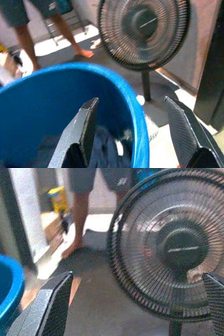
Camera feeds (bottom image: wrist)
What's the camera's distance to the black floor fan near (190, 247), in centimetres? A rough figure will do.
42 cm
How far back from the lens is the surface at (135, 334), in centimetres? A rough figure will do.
85 cm
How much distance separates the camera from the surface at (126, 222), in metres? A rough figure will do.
0.46 m
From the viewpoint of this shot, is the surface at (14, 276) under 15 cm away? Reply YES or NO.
NO
